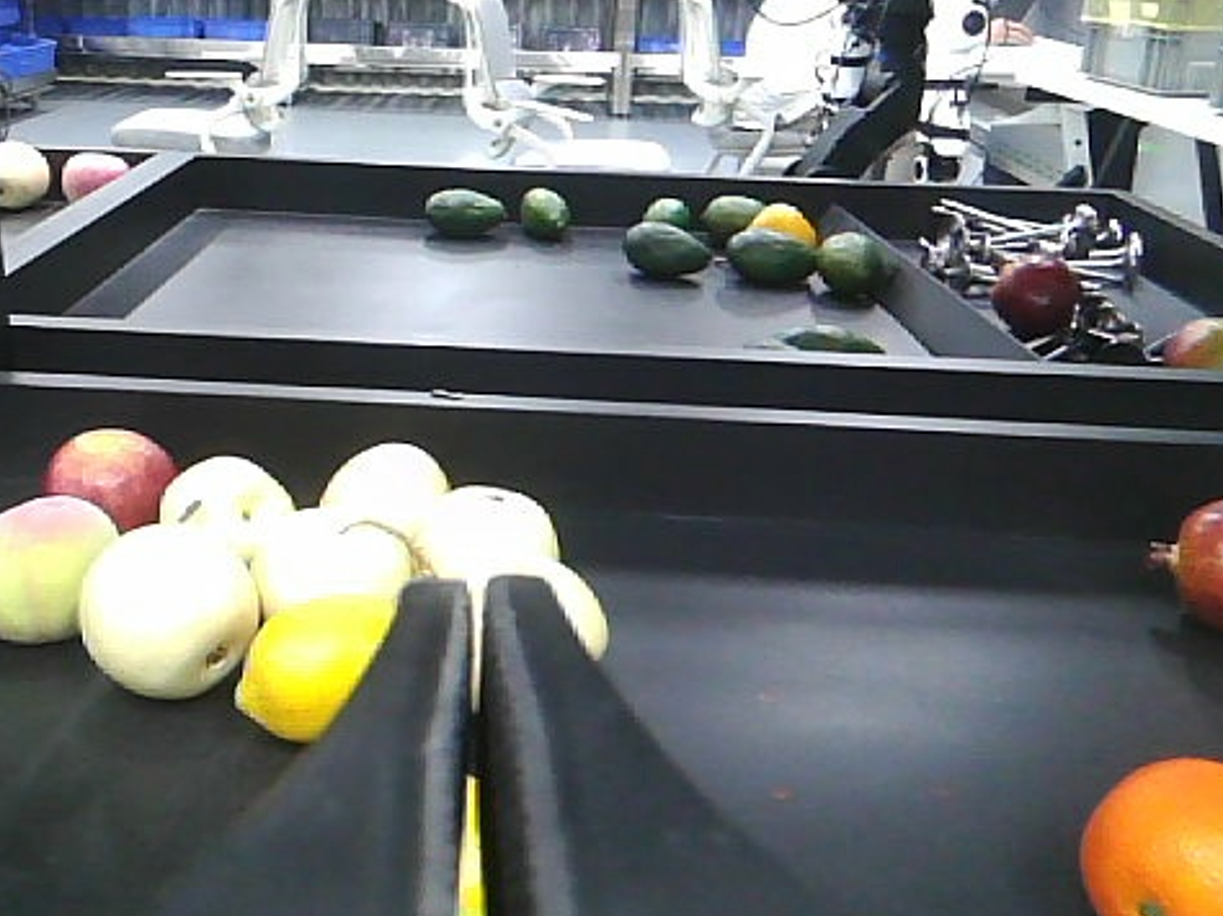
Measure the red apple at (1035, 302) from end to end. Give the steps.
True size ≈ 7.5 cm
Opposite edges: (1035, 259), (1035, 336)
Size in the image = 336 − 259 = 77 px
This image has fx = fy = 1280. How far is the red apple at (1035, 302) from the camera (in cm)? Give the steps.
Depth = focal length × true size ÷ size in the image = 1280 × 7.5 ÷ 77 = 124.7 cm
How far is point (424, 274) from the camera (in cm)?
138.0
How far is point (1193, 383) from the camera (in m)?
0.906
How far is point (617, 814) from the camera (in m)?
0.077
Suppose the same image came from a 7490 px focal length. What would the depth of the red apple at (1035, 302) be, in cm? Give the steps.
Depth = focal length × true size ÷ size in the image = 7490 × 7.5 ÷ 77 = 729.5 cm
